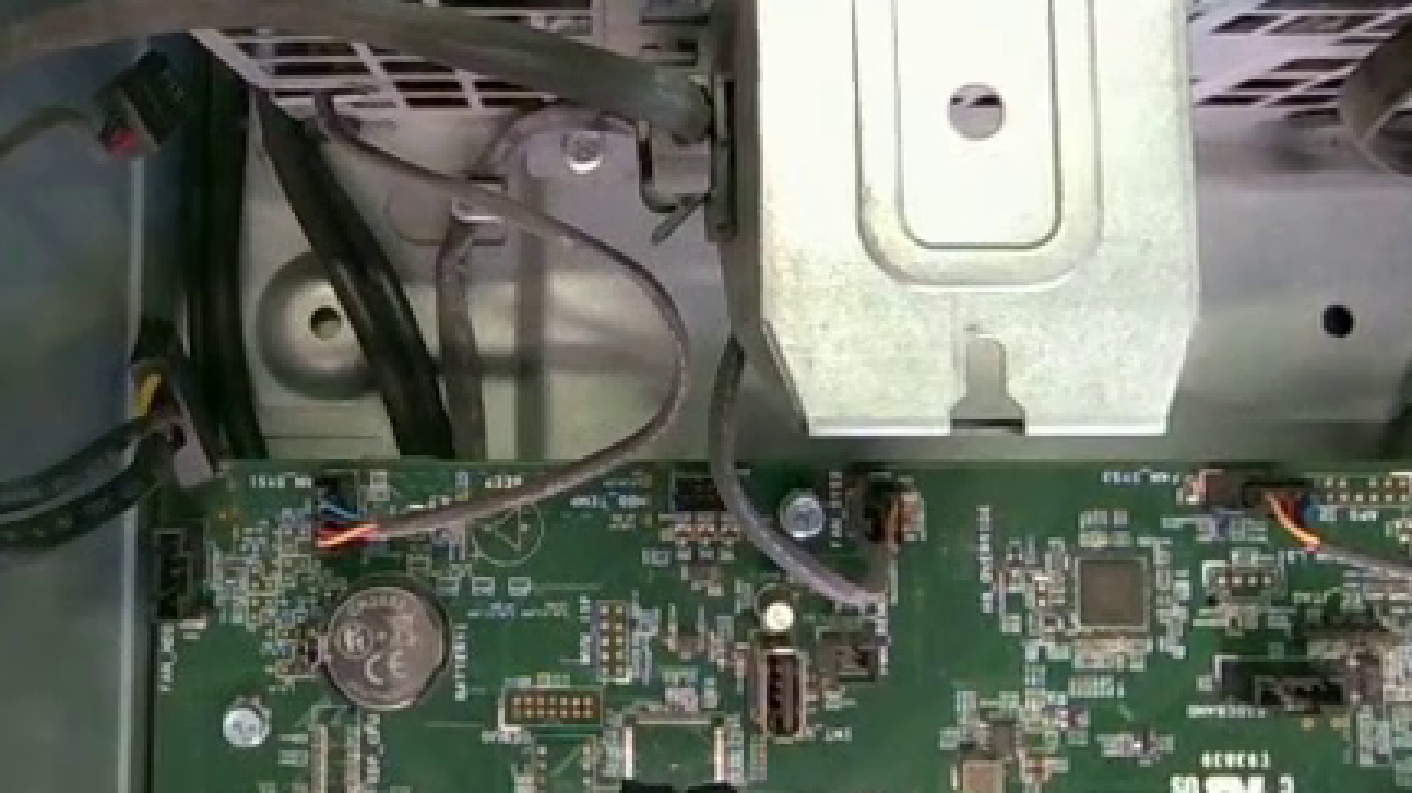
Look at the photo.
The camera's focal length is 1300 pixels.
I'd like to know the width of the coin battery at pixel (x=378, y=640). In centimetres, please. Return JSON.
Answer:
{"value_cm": 2.1}
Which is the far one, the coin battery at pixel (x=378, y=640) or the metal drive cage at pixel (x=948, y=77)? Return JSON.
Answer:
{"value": "coin battery"}
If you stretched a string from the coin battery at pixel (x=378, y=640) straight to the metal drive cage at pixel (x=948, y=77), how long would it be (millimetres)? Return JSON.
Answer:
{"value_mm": 131}
